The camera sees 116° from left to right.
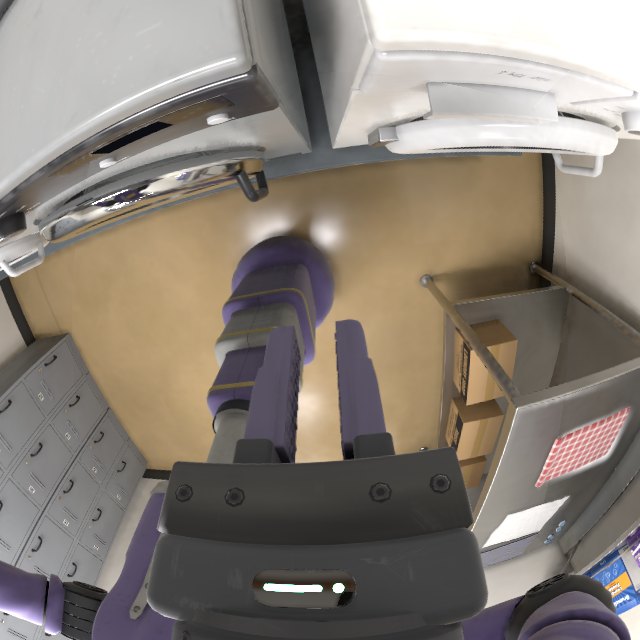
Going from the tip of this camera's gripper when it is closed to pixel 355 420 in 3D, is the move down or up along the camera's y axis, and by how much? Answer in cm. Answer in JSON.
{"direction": "down", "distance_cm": 2.1}

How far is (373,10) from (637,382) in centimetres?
105.8

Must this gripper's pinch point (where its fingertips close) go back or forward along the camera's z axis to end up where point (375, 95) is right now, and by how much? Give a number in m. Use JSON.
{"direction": "forward", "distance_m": 0.094}

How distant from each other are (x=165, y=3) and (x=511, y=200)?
1529mm

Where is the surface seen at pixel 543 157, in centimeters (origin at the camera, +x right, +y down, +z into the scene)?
(104.5, -76.0, 108.2)

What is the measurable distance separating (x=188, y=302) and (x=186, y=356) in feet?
1.082

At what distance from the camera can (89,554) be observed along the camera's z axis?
1.180m

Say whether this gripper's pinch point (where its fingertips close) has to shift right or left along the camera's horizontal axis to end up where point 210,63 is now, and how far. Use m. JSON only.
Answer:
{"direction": "left", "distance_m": 0.050}

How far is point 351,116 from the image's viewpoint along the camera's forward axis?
321 millimetres

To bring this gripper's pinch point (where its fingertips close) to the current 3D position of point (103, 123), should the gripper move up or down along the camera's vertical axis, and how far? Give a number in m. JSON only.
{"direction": "up", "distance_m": 0.116}

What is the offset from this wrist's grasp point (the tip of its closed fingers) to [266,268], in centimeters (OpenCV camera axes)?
(-20.2, -20.3, 104.7)

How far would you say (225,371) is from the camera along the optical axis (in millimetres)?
671

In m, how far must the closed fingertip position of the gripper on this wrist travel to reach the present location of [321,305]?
1.119

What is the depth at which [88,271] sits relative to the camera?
4.551 ft

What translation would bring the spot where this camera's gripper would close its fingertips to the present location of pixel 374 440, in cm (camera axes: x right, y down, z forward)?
(1.5, 2.4, -5.2)

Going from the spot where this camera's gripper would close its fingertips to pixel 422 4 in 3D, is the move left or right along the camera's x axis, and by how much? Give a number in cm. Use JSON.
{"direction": "right", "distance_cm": 5.0}

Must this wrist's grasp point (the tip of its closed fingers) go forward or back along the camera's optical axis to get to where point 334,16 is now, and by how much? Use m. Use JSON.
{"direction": "forward", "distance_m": 0.057}

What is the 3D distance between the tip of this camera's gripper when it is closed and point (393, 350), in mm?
1498

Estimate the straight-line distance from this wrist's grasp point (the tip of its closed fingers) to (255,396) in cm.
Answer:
4.2

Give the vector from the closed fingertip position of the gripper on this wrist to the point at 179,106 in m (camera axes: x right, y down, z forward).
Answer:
(-0.080, -0.131, 0.011)
